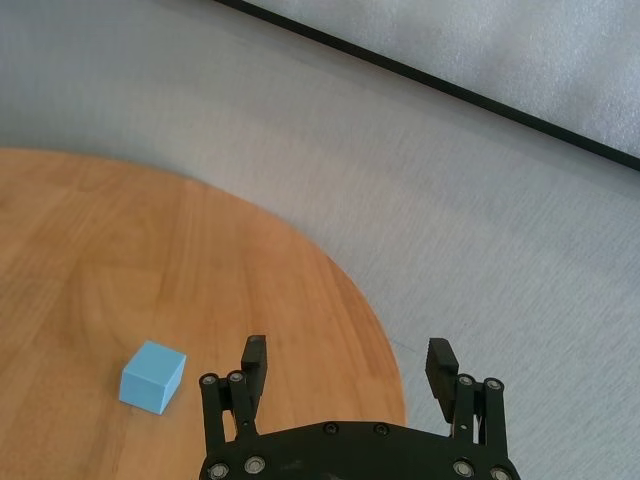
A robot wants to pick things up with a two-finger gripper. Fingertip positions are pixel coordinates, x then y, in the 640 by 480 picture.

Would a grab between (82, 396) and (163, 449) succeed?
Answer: No

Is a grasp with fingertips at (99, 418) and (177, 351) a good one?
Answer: Yes

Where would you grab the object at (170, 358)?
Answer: [[116, 371], [189, 399]]

